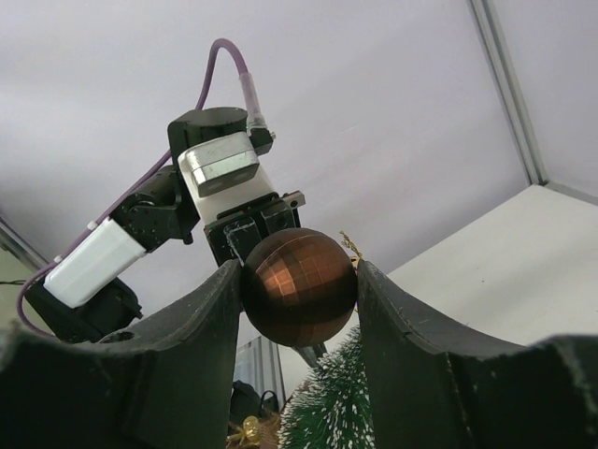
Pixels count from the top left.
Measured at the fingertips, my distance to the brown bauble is 1.6cm.
